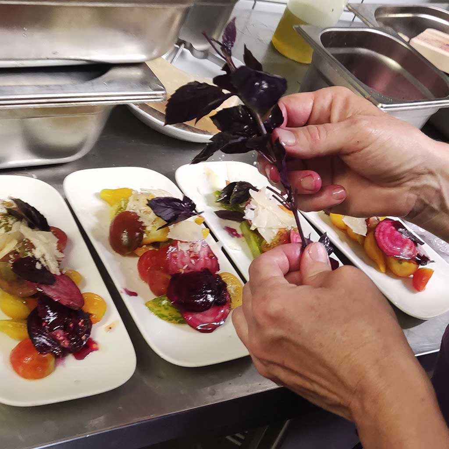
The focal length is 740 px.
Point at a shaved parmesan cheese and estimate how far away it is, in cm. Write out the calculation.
Position in the image: (267, 215)
Endpoints: (249, 190), (287, 229)
Apparent size = √((287 − 249)² + (229 − 190)²) = 54 px
Physical size ≈ 6.3 cm
Distance from the camera = focal length × physical size ÷ apparent size = 740 × 6.3 ÷ 54 = 86.3 cm
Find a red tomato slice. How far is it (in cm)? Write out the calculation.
Position in the image: (31, 361)
Endpoints: (11, 351), (52, 372)
Apparent size = √((52 − 11)² + (372 − 351)²) = 46 px
Physical size ≈ 4.0 cm
Distance from the camera = focal length × physical size ÷ apparent size = 740 × 4.0 ÷ 46 = 64.3 cm
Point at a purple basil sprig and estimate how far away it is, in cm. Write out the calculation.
Position in the image: (241, 116)
Endpoints: (204, 34), (328, 249)
Apparent size = √((328 − 204)² + (249 − 34)²) = 248 px
Physical size ≈ 19.2 cm
Distance from the camera = focal length × physical size ÷ apparent size = 740 × 19.2 ÷ 248 = 57.3 cm
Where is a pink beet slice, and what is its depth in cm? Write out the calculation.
Position in the image: (63, 292)
Endpoints: (39, 283), (83, 302)
Apparent size = √((83 − 39)² + (302 − 283)²) = 48 px
Physical size ≈ 4.4 cm
Distance from the camera = focal length × physical size ÷ apparent size = 740 × 4.4 ÷ 48 = 67.8 cm
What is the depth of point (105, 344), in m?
0.676
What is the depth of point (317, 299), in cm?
59.1
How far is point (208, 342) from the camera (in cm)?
71.6
